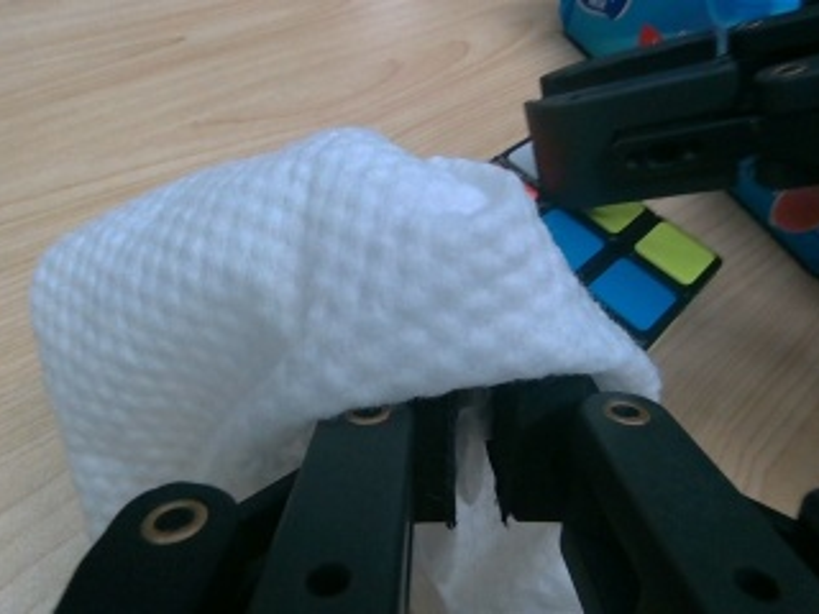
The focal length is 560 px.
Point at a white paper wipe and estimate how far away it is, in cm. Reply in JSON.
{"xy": [333, 277], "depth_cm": 7.4}
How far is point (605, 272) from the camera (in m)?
0.118
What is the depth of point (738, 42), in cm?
12.8
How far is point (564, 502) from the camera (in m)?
0.073
